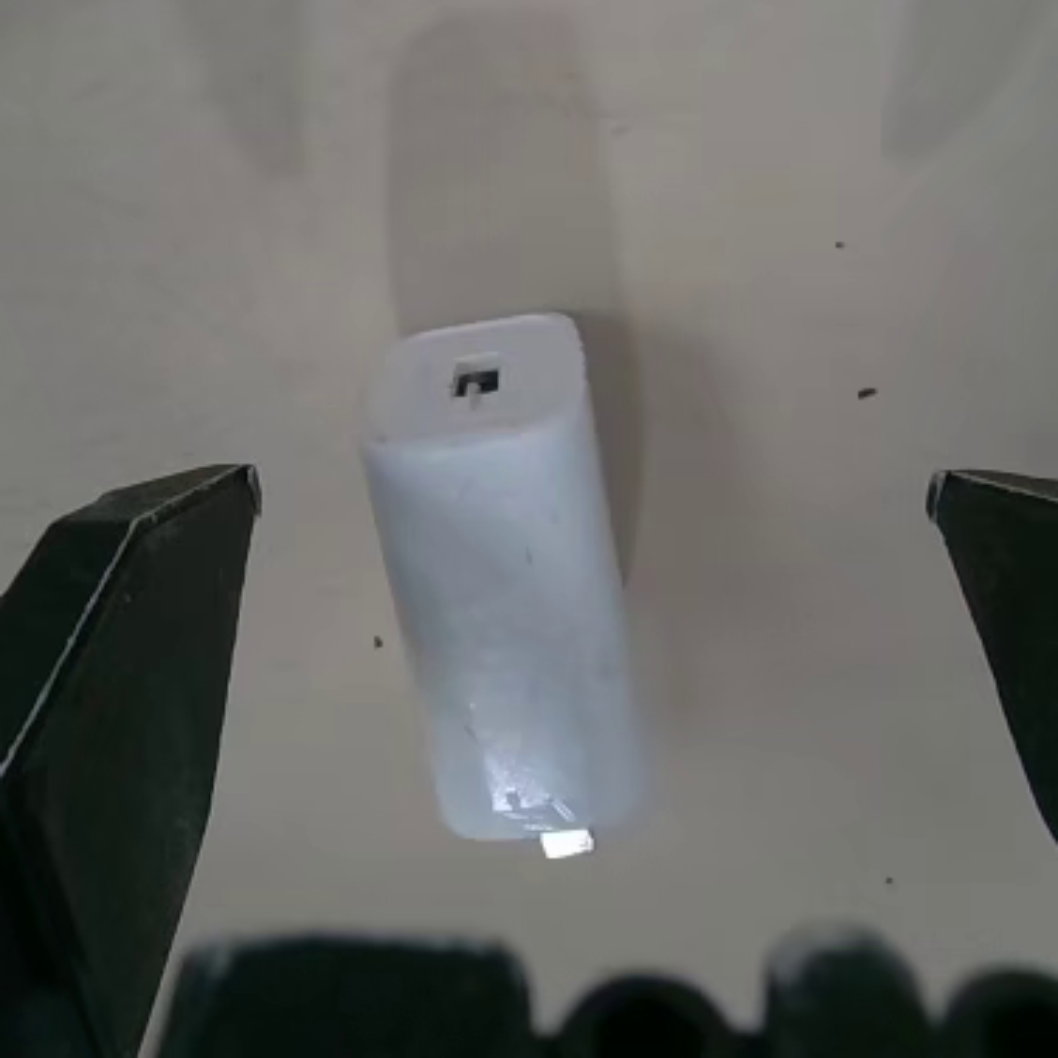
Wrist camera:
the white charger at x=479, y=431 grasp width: 2.3 cm
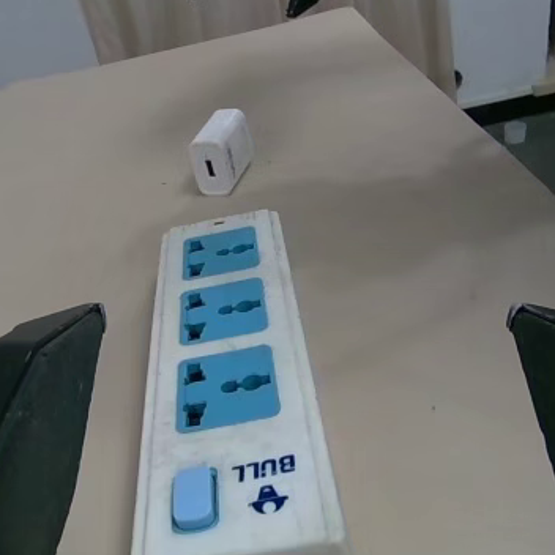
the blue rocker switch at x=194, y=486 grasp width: 1.2 cm
